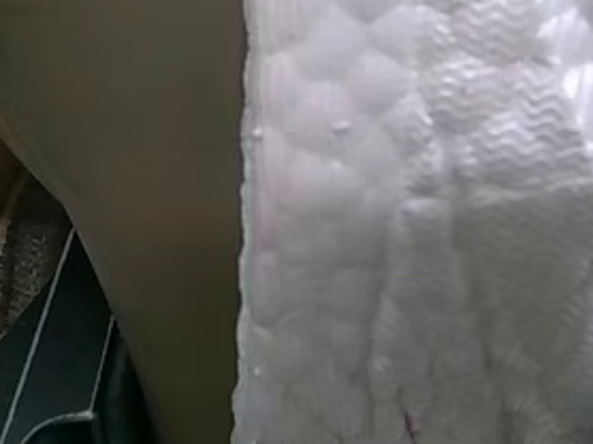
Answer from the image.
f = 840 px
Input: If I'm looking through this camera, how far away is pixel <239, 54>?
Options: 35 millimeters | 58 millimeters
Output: 58 millimeters
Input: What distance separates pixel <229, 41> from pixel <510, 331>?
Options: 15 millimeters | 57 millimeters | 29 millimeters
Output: 29 millimeters
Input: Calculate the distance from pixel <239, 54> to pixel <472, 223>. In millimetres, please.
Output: 20 millimeters
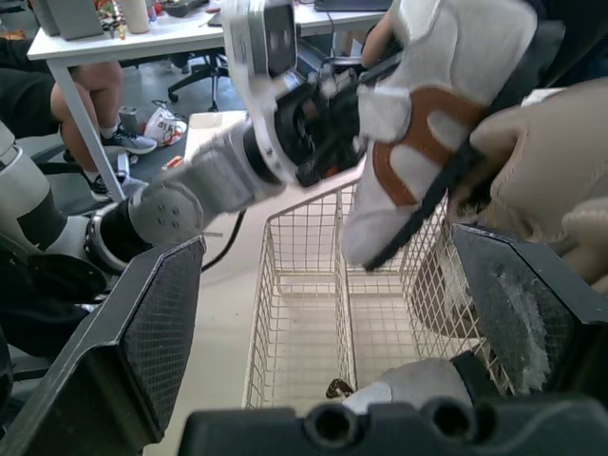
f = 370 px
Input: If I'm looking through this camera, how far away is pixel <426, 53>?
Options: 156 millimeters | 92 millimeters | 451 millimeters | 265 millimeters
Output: 156 millimeters
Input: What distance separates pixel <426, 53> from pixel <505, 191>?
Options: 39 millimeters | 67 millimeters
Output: 67 millimeters
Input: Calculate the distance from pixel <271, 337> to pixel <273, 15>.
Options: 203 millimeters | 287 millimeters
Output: 287 millimeters
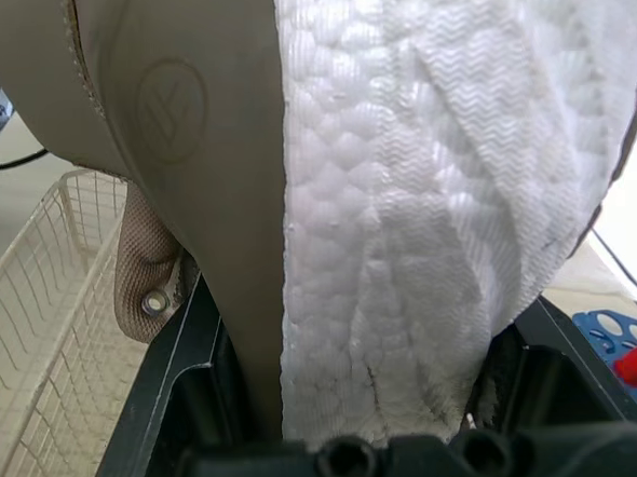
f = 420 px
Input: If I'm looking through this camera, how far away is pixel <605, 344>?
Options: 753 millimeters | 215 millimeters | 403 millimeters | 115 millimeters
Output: 403 millimeters
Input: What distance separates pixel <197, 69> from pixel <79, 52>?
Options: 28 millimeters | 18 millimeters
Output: 28 millimeters
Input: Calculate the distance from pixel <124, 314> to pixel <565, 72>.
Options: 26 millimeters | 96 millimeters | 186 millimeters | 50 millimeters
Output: 96 millimeters
